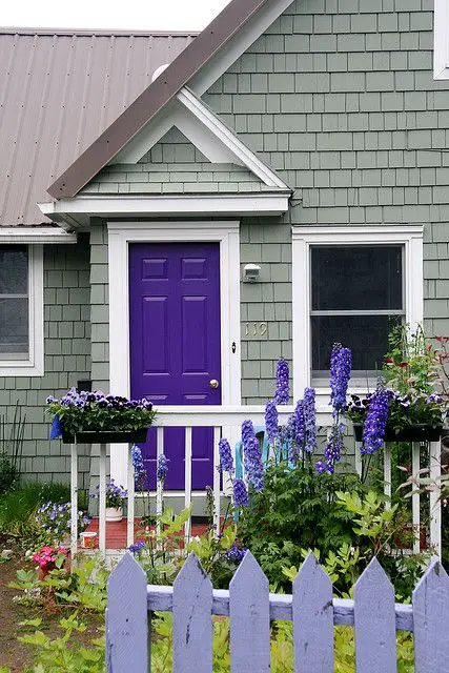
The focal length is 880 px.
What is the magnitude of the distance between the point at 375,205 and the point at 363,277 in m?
0.62

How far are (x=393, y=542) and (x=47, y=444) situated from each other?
4.87 metres

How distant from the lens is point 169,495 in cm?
748

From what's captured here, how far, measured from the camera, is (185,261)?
755 cm

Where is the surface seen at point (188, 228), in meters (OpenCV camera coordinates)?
(-0.30, -0.92, 7.45)

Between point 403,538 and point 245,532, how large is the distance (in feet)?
2.76

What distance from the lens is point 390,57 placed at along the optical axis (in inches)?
293

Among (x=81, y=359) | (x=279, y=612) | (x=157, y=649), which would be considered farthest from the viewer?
(x=81, y=359)

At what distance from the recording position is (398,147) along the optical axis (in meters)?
7.50

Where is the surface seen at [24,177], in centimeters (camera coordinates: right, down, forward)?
(-204, -163, 898)

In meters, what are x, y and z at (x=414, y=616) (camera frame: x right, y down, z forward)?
(0.47, 0.69, 2.16)

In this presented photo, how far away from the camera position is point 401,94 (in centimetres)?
746

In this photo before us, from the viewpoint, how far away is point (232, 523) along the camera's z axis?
468cm

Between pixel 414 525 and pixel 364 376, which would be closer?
pixel 414 525

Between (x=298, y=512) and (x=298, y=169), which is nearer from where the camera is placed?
(x=298, y=512)

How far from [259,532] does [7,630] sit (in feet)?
4.96

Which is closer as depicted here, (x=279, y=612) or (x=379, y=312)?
(x=279, y=612)

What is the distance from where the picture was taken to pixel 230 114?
7461mm

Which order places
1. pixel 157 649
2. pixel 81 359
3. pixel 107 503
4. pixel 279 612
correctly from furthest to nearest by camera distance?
pixel 81 359
pixel 107 503
pixel 157 649
pixel 279 612

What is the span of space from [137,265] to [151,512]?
2093 mm

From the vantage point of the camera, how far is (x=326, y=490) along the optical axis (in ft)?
14.5

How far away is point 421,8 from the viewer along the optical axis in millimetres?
7414

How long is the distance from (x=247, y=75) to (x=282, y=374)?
366cm
